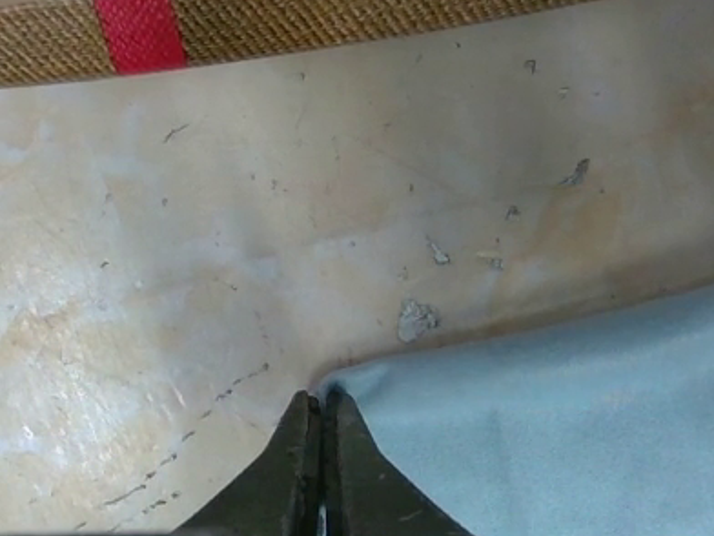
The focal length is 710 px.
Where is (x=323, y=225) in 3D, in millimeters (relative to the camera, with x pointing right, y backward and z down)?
(-7, -145, -8)

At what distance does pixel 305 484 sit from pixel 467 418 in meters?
0.064

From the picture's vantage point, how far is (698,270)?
148 mm

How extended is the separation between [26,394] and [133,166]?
0.181 feet

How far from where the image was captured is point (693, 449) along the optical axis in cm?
15.3

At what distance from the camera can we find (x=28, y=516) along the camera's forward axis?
0.502 feet

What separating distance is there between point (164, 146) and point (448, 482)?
0.304ft

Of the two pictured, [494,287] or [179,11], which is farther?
[494,287]

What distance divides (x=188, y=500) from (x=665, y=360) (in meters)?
0.107

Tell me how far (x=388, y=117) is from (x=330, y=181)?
17 mm

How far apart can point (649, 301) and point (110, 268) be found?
0.111 metres

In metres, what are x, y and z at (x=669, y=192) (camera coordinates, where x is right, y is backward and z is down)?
(0.062, -0.146, -0.015)

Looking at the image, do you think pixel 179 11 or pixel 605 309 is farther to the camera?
pixel 605 309

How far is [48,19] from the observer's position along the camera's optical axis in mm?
87

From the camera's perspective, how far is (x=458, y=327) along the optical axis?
0.149 m

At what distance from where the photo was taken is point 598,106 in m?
0.143

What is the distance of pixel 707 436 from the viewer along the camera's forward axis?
15.3 cm

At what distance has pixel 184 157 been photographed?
0.143 m

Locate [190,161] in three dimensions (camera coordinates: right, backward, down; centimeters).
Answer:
(-3.4, -14.3, -2.1)

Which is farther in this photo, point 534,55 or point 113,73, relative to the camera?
point 534,55

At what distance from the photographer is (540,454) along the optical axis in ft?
0.502
